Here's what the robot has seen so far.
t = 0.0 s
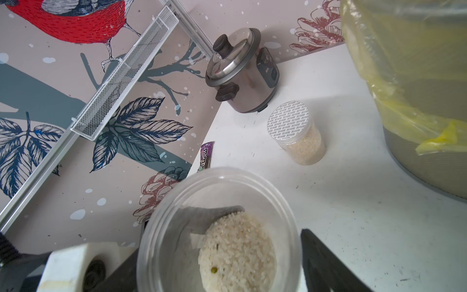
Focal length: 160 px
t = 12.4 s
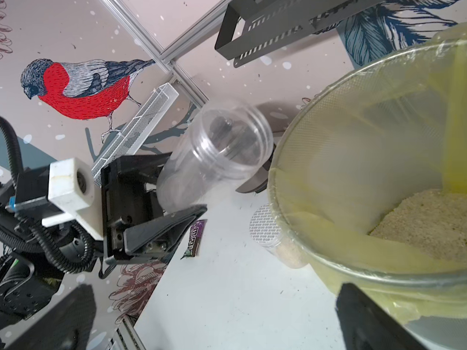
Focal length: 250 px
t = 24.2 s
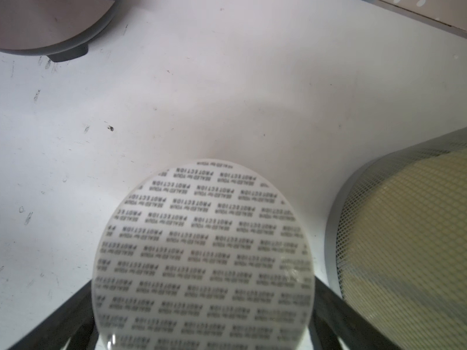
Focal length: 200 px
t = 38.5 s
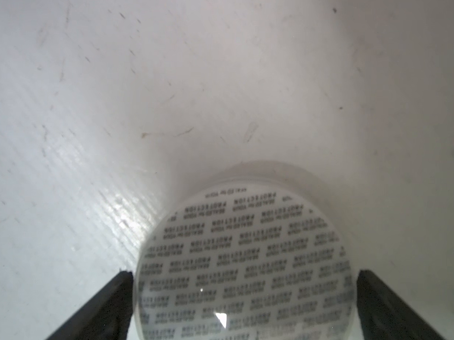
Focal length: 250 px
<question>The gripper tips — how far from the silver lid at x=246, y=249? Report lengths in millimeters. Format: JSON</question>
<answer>{"estimate_mm": 17}</answer>
